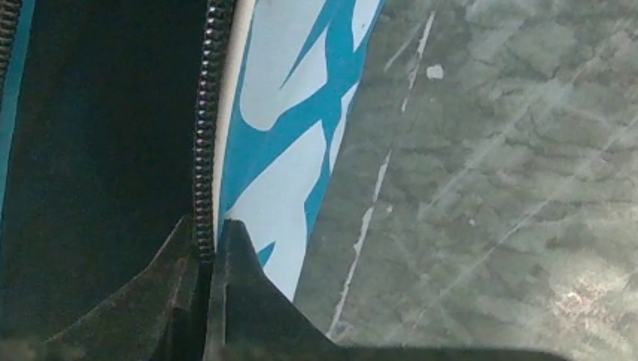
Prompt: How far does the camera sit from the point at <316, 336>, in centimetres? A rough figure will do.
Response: 8 centimetres

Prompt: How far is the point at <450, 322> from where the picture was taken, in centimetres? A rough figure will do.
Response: 27 centimetres

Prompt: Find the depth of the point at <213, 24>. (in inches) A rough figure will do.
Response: 4 inches

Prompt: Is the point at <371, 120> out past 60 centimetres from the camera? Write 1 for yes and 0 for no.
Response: 0

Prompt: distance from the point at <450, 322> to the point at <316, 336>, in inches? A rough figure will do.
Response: 8 inches

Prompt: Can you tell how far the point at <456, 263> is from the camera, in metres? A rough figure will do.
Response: 0.27 metres

